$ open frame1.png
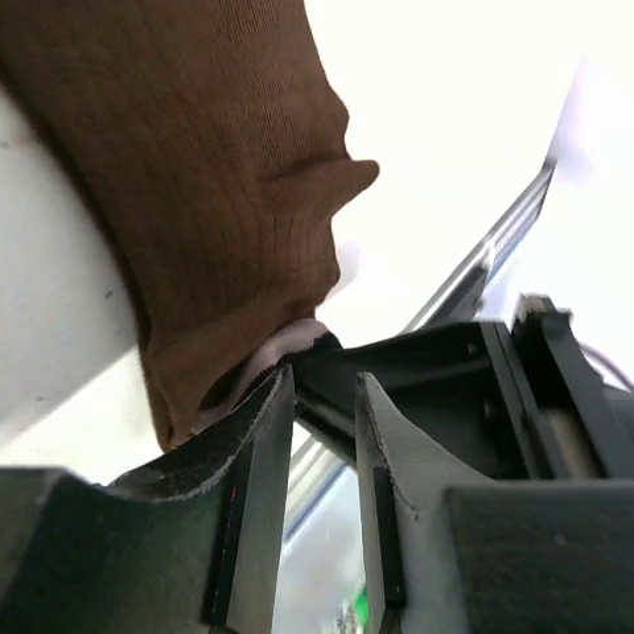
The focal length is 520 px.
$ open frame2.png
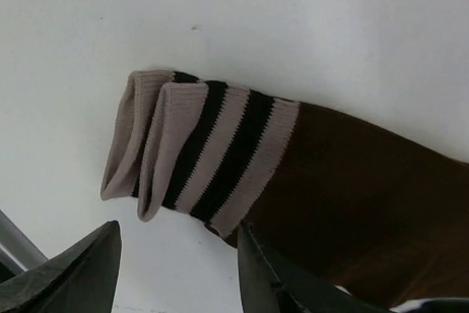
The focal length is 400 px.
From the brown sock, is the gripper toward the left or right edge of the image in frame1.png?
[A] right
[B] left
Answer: [A] right
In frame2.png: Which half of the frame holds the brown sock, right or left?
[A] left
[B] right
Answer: [B] right
